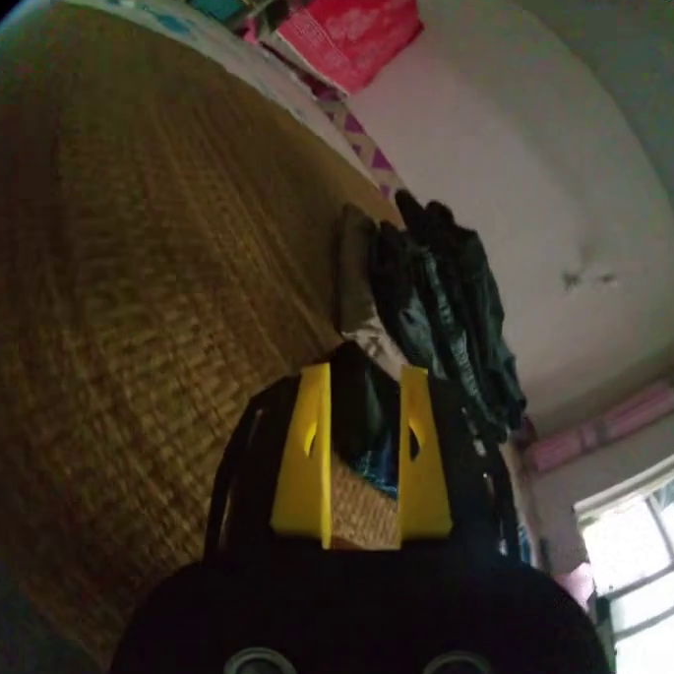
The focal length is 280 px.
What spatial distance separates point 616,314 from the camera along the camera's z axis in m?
1.765

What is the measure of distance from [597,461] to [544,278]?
77.41 inches

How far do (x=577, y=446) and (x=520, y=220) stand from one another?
2341 millimetres

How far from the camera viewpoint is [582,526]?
148.8 centimetres

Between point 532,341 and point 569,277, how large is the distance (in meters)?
0.697

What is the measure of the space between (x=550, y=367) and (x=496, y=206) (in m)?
1.636

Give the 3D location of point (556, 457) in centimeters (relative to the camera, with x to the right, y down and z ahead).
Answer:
(229.3, 123.3, 214.0)

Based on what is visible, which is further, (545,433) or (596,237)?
(545,433)

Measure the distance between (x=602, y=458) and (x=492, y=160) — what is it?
3046 mm

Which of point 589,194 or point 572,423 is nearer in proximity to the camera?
point 589,194

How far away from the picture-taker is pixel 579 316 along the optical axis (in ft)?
6.371

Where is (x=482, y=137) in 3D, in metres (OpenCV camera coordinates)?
(1.134, -1.696, 1.764)

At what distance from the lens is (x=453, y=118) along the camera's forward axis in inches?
70.50

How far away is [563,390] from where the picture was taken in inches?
87.80

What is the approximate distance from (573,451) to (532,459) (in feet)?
1.526

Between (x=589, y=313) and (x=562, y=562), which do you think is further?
(x=589, y=313)

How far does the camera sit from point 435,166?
198.9 centimetres

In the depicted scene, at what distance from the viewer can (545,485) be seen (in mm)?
2031

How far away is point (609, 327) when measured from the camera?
1.833m

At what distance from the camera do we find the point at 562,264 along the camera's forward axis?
6.121 ft

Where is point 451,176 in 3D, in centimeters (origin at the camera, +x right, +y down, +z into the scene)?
(90.2, -135.6, 197.6)
